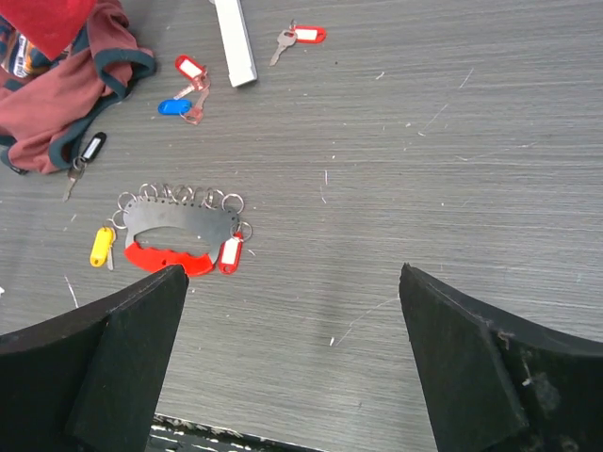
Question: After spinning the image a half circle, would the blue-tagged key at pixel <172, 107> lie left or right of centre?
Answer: right

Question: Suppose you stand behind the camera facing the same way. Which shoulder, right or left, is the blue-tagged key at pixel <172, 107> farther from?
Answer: right

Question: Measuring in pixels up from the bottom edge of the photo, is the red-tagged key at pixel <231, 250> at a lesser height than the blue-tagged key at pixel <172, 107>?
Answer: yes

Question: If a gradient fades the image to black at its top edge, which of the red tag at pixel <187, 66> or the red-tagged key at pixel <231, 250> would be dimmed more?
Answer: the red tag

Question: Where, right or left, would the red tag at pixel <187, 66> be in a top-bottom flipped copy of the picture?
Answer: left

